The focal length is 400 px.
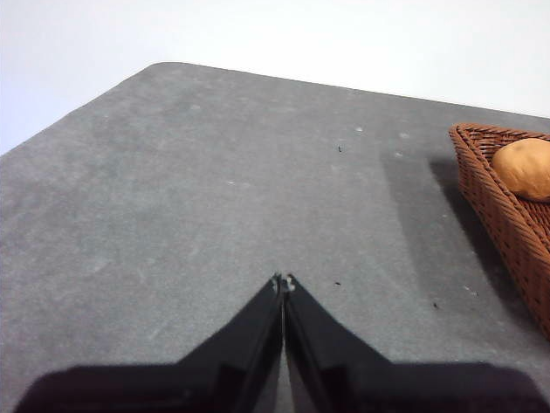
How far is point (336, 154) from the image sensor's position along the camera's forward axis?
0.488m

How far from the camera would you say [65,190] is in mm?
360

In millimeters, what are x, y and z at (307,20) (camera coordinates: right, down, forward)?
(56, -316, 675)

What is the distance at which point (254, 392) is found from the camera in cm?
8.3

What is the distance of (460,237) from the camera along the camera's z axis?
36.9cm

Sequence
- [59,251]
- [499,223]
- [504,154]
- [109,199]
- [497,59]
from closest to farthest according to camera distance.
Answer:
[59,251]
[499,223]
[109,199]
[504,154]
[497,59]

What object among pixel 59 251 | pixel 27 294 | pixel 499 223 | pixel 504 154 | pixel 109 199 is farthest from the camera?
pixel 504 154

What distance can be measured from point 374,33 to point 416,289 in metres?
0.519

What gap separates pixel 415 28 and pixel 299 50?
199mm

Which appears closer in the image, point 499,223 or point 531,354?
point 531,354

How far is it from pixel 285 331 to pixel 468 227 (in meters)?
0.328

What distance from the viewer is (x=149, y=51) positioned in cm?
72.9

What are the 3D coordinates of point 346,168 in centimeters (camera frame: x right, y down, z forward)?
(8.3, -4.4, 45.9)

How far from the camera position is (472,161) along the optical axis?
0.369 meters

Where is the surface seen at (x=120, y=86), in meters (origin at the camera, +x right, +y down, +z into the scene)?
(-0.234, -0.182, 0.608)

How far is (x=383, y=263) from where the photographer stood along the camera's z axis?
0.327 metres

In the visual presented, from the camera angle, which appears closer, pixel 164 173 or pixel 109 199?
pixel 109 199

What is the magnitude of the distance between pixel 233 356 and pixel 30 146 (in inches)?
16.87

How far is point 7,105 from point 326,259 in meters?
0.787

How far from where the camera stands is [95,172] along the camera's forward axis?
391mm

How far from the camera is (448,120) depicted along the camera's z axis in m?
0.640

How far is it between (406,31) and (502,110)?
0.235 m

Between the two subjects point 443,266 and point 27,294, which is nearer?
point 27,294
